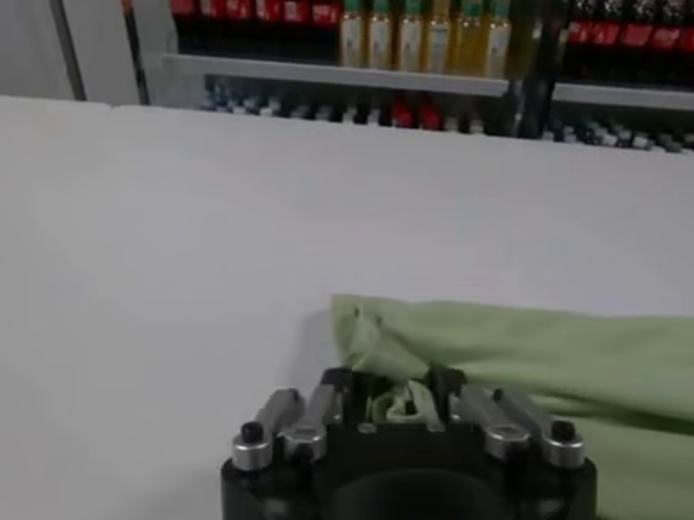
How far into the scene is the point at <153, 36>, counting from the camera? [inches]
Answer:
48.4 inches
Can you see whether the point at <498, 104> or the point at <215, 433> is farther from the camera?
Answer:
the point at <498, 104>
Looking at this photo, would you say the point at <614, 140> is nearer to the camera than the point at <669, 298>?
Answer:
no
